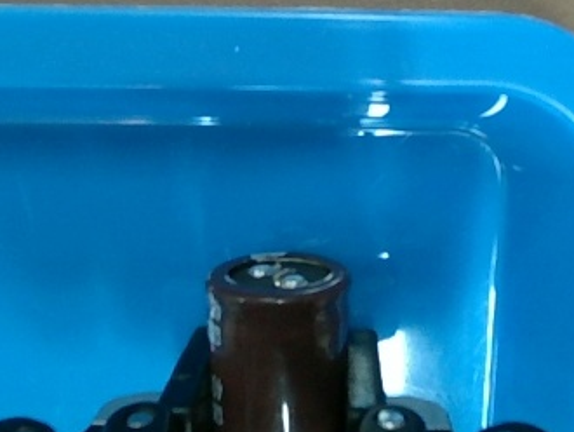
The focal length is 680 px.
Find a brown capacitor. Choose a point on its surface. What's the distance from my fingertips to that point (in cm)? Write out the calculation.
Where the fingertips would meet: pixel (283, 391), depth ≈ 16.4 cm
Brown capacitor: pixel (277, 380), depth ≈ 12.5 cm
Forward = object depth - fingertip depth = 12.5 - 16.4 = -3.9 cm
Right of the fingertips ≈ 0.1 cm
Down from the fingertips ≈ -1.7 cm
Total distance = √(forward² + right² + down²) = √((-3.9)² + 0.1² + (-1.7)²) = 4.3 cm
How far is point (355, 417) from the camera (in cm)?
12.5
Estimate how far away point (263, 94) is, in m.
0.121
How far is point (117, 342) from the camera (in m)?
0.155
